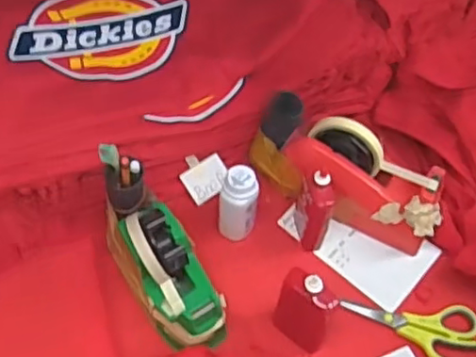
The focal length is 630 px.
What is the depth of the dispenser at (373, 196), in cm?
73.2
